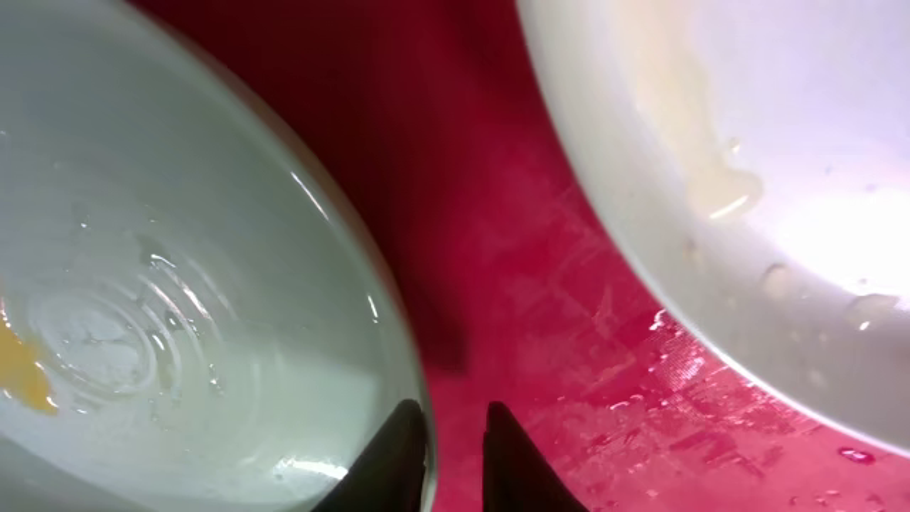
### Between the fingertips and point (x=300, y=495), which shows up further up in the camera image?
the fingertips

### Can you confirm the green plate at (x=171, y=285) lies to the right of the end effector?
nope

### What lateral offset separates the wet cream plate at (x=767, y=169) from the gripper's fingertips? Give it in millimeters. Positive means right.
52

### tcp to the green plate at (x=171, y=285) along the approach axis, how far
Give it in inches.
0.8

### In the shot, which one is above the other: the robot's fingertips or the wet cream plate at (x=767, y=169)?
the wet cream plate at (x=767, y=169)

